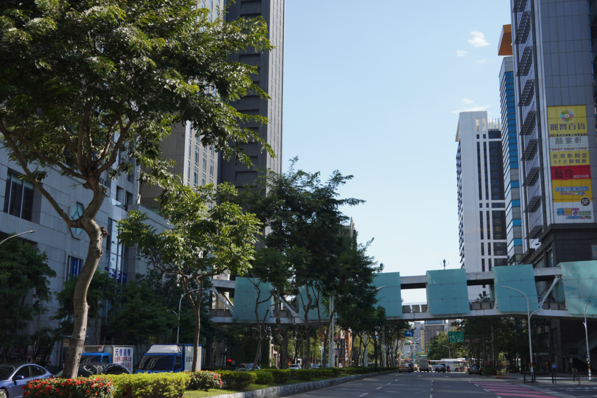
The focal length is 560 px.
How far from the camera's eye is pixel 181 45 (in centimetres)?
1434

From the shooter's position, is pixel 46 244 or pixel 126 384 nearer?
pixel 126 384

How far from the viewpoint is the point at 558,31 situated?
261ft

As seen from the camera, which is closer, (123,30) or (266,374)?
(123,30)

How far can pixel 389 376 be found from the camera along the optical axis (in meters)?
64.1

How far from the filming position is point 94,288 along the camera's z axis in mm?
41938

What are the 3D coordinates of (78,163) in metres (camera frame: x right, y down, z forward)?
(-5.92, -0.95, 15.09)

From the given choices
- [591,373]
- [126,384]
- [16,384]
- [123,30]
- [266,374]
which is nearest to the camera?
[123,30]

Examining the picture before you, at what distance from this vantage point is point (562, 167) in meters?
75.6

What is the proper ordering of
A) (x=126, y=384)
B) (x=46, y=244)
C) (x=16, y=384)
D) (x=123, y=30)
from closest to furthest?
(x=123, y=30)
(x=126, y=384)
(x=16, y=384)
(x=46, y=244)

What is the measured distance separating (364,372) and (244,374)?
3651 cm

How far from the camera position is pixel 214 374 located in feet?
67.3

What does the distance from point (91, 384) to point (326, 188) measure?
24.3 m

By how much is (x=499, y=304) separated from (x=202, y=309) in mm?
35786

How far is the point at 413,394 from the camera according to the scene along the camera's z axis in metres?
28.3

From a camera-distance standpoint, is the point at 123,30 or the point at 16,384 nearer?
the point at 123,30

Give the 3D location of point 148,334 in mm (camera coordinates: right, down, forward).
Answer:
(-12562, 11387, 47094)

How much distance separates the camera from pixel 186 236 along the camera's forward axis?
2106cm

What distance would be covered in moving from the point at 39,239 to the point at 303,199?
886 inches

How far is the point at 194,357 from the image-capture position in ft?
72.3

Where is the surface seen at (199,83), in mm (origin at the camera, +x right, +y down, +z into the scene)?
(-2757, -3229, 15641)

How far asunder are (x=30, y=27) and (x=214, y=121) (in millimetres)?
4919

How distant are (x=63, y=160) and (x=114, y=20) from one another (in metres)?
6.43
